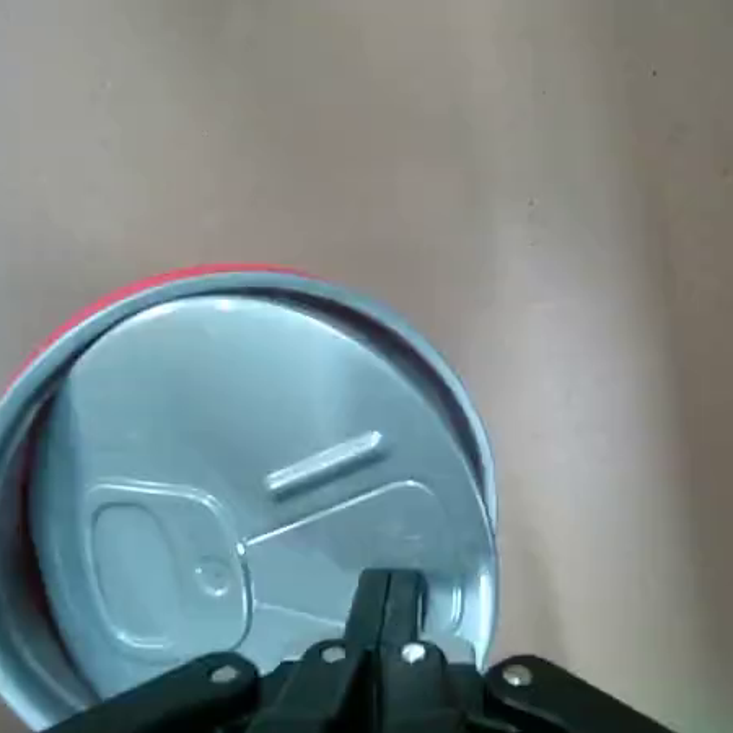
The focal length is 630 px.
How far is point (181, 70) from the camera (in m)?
0.373
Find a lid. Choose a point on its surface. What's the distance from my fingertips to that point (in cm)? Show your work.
Where the fingertips would meet: pixel (392, 605), depth ≈ 15.6 cm
Lid: pixel (240, 455), depth ≈ 18.4 cm
Forward = object depth - fingertip depth = 18.4 - 15.6 = 2.8 cm
Right of the fingertips ≈ -4.6 cm
Down from the fingertips ≈ -3.5 cm
Distance = √(forward² + right² + down²) = √(2.8² + (-4.6)² + (-3.5)²) = 6.4 cm
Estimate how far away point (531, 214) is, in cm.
46.1
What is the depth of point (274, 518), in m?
0.188
